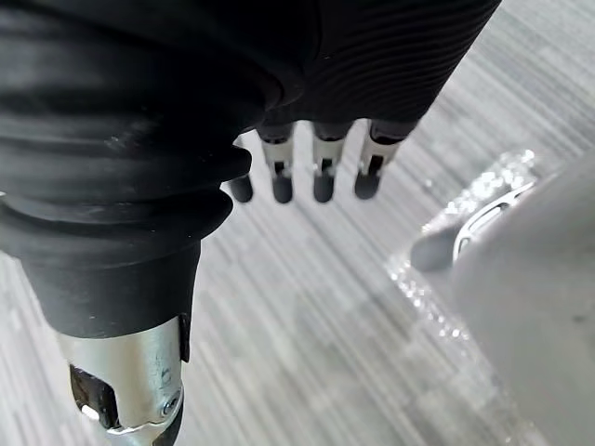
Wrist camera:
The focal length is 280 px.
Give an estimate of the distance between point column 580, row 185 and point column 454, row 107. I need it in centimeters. 43.7 centimeters
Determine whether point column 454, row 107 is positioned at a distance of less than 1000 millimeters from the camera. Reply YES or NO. YES
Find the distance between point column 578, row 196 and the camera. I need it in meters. 0.144 meters
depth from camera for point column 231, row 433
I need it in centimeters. 65.6 centimeters
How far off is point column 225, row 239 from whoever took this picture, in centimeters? 67.2 centimeters
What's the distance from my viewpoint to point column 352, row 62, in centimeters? 6.1 centimeters
